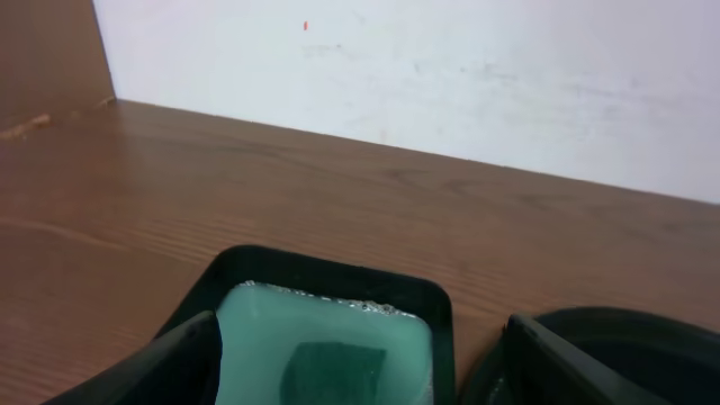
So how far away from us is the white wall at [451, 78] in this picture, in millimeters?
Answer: 541 millimeters
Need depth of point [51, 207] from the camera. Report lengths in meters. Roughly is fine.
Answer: 0.38 meters
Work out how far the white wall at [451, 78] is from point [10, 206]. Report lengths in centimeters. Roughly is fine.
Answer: 55 centimeters
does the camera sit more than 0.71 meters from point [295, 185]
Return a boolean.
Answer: False
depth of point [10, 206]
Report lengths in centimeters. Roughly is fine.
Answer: 37 centimeters
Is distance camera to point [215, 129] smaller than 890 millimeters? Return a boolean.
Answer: True
